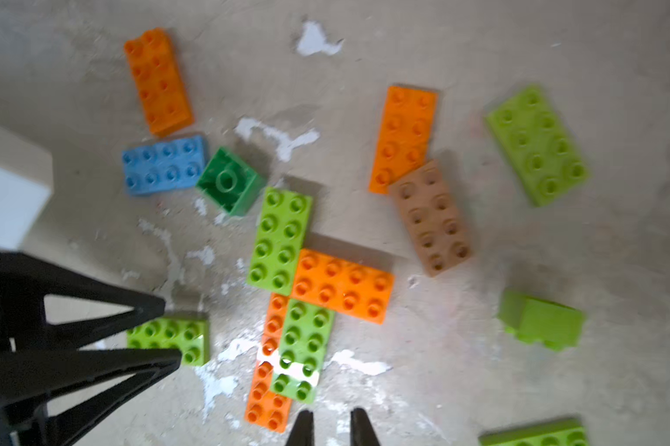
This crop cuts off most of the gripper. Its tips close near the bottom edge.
gripper-closest of the lime green brick at pixel (x=166, y=333) and the blue brick at pixel (x=163, y=166)	The lime green brick
fingertips to the green square at pixel (x=527, y=126)	19 cm
